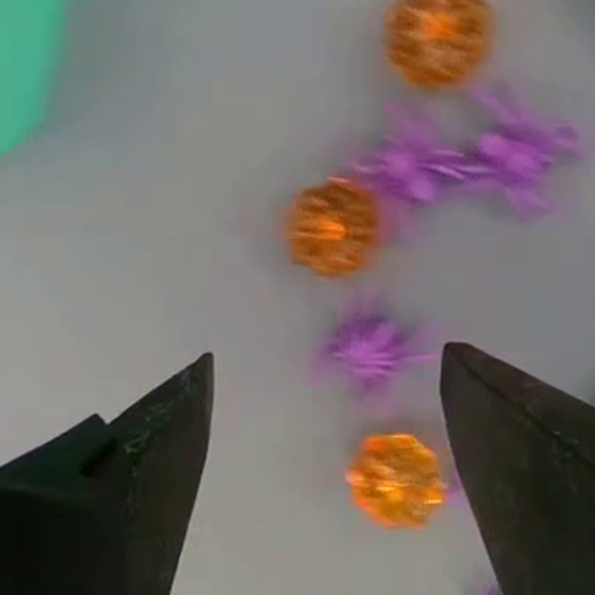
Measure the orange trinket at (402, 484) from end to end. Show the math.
True size ≈ 2.4 cm
Opposite edges: (361, 450), (433, 510)
Size in pixels = √((433 − 361)² + (510 − 450)²) = 94 px
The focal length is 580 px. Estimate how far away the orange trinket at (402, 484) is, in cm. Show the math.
Depth = focal length × true size / size in pixels = 580 × 2.4 / 94 = 14.8 cm
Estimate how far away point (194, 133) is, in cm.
15.2
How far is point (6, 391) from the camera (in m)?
0.18
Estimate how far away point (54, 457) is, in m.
0.06
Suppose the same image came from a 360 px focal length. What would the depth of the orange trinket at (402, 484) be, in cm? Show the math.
Depth = focal length × true size / size in pixels = 360 × 2.4 / 94 = 9.2 cm
